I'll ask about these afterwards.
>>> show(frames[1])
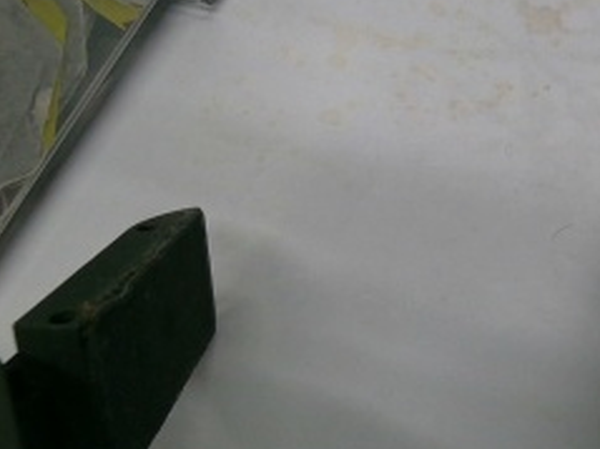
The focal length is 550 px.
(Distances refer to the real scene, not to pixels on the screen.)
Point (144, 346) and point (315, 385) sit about four centimetres from each other.
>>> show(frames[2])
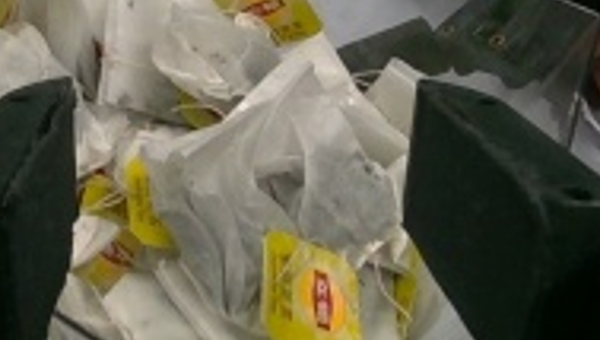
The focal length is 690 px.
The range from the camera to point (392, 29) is twenty-three centimetres.
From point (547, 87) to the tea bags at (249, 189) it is ten centimetres.
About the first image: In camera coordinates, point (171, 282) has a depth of eight centimetres.
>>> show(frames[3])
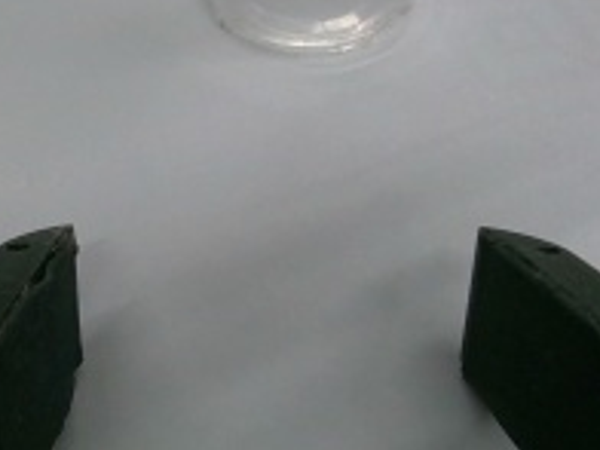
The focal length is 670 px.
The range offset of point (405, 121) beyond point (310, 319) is two centimetres.
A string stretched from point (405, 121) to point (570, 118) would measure three centimetres.
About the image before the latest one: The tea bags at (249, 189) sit seventeen centimetres from the camera.
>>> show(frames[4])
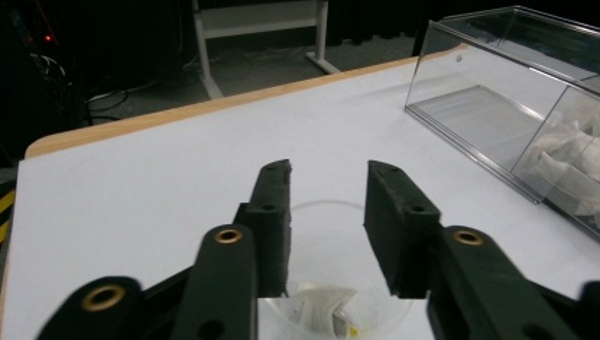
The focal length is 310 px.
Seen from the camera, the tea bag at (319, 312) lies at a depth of nineteen centimetres.
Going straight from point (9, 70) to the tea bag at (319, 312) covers one hundred twenty-eight centimetres.
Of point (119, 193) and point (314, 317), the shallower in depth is point (314, 317).
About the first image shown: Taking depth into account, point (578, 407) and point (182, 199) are nine centimetres apart.
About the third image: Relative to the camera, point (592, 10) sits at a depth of sixteen centimetres.
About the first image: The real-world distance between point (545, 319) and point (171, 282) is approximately seven centimetres.
